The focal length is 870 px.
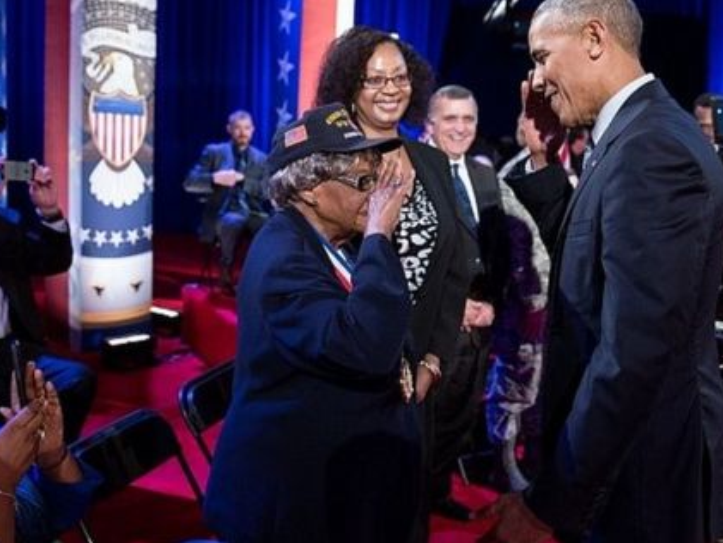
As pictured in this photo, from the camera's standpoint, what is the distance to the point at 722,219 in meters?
1.44

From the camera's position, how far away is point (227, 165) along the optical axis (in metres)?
8.12

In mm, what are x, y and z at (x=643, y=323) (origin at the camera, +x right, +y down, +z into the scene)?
(432, 80, 1340)

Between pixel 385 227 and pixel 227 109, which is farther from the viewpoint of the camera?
pixel 227 109

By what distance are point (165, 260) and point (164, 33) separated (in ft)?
12.9

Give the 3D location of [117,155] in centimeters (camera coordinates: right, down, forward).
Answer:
(-156, -74, 556)

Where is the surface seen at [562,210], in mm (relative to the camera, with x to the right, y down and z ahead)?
(608, -185, 2642)

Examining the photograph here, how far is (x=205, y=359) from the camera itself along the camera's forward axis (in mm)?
5888

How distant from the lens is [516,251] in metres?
3.53

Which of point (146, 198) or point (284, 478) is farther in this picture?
point (146, 198)

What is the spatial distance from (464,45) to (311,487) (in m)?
11.4

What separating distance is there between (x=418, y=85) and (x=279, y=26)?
15.3ft

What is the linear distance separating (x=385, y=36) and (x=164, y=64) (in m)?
10.3

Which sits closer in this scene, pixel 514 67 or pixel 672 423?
pixel 672 423

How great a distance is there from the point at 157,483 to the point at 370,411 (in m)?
2.29

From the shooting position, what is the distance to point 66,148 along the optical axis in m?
6.09

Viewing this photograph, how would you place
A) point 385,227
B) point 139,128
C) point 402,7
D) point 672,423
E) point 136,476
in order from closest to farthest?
point 672,423
point 385,227
point 136,476
point 139,128
point 402,7

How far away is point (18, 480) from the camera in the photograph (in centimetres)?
162

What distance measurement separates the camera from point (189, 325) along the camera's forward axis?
6.45m

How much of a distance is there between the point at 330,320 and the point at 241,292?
239 mm

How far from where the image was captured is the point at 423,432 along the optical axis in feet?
6.87

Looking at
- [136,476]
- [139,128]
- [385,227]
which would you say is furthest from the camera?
[139,128]

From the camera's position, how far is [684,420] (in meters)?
1.50
